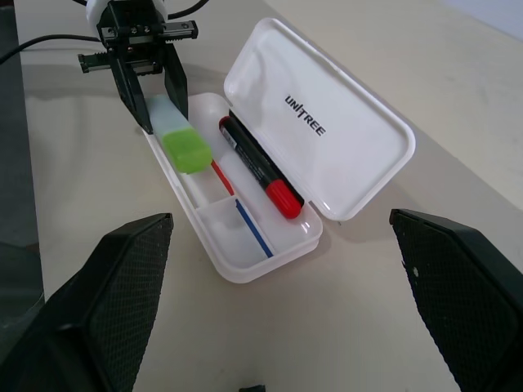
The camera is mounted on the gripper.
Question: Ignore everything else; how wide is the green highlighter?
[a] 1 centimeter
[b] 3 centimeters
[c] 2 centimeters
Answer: [b] 3 centimeters

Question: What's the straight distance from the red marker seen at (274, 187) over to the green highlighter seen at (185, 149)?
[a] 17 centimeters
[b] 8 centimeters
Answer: [b] 8 centimeters

